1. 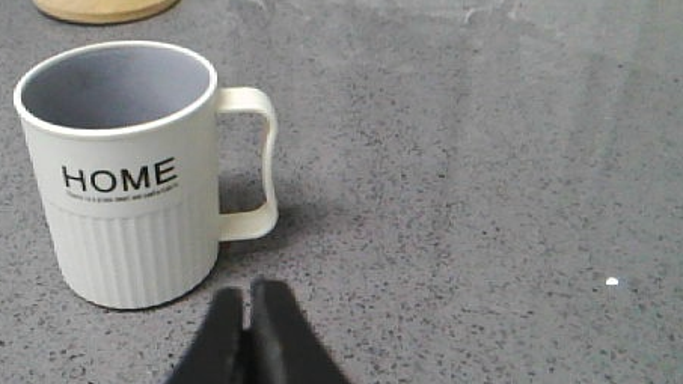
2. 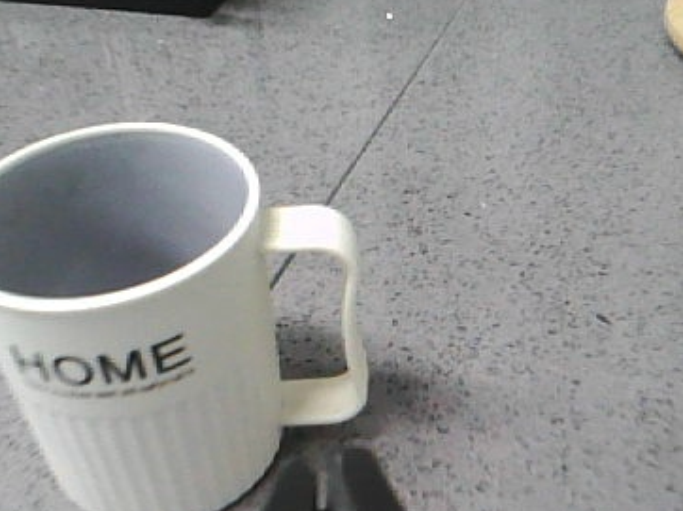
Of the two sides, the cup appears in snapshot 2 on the left.
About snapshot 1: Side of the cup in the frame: left.
